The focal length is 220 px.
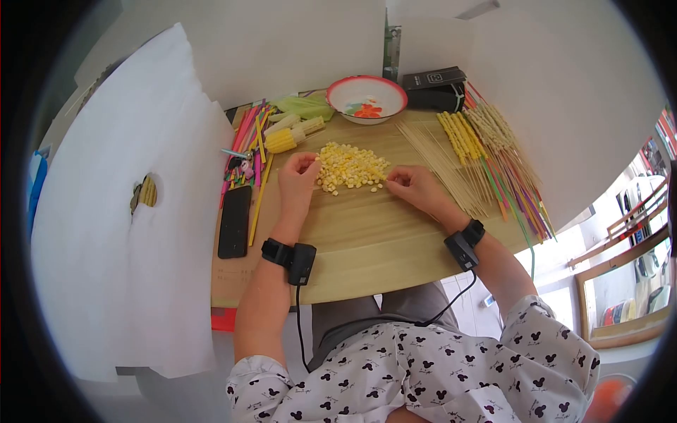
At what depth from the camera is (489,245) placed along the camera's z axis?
0.318 meters

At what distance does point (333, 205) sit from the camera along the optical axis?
1.445ft

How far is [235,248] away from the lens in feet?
1.241

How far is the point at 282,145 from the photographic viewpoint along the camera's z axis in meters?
0.472

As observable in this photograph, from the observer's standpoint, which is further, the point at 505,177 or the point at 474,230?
the point at 505,177

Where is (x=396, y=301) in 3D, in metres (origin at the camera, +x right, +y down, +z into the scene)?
(0.106, 0.241, 0.521)

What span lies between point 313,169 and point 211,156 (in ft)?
0.870

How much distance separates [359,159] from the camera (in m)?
0.464

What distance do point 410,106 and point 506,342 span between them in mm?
1561

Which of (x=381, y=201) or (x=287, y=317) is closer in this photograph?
(x=287, y=317)

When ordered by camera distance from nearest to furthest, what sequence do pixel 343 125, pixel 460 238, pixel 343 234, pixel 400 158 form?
pixel 460 238, pixel 343 234, pixel 400 158, pixel 343 125

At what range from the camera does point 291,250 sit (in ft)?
1.079

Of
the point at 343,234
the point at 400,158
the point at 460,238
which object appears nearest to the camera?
the point at 460,238

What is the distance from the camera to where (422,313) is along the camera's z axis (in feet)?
1.488

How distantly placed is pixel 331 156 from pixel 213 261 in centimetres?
34.7

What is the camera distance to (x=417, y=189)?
1.240 feet

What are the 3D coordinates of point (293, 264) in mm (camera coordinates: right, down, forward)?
(-100, 88, 328)

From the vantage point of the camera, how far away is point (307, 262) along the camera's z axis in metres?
0.331

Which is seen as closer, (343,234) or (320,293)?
(320,293)

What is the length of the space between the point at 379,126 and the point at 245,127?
376 mm

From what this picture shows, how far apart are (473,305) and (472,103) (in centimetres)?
97.4

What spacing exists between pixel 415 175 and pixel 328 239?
7.98 inches

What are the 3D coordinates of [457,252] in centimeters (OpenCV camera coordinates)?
(16.7, 7.1, 32.3)
